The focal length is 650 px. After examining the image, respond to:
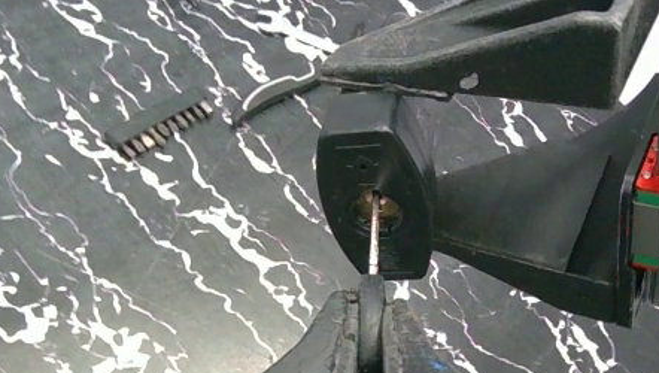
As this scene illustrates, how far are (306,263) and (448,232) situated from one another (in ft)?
0.802

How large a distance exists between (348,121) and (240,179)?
1.002 ft

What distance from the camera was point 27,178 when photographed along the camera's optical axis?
0.423 metres

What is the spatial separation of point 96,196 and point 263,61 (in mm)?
176

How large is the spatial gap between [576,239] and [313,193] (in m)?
0.296

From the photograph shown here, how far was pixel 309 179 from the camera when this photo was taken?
0.473 meters

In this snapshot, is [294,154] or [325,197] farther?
[294,154]

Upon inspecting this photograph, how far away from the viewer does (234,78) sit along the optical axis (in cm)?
51.2

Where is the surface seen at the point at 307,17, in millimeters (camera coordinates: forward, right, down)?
(571, -17, -145)

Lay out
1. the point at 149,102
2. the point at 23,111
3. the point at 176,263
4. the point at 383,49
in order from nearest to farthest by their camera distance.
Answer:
the point at 383,49, the point at 176,263, the point at 23,111, the point at 149,102

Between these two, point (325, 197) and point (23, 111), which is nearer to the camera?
point (325, 197)

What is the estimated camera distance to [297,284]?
1.389 feet

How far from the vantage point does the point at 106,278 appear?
1.301ft

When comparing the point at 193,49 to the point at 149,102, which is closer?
the point at 149,102

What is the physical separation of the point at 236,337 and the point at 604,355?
262 millimetres

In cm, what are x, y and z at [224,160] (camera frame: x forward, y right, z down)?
(46.6, -7.3, -1.8)

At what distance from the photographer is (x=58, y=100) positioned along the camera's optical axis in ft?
1.518

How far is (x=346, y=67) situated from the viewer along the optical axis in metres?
0.171

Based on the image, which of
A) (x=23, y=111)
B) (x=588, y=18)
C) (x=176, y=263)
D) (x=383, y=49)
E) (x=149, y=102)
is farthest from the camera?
(x=149, y=102)

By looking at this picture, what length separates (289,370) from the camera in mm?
96

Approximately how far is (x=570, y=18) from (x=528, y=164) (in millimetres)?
86

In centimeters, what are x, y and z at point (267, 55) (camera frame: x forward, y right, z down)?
(53.4, -4.8, -10.4)

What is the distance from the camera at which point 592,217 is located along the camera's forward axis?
18.8 centimetres
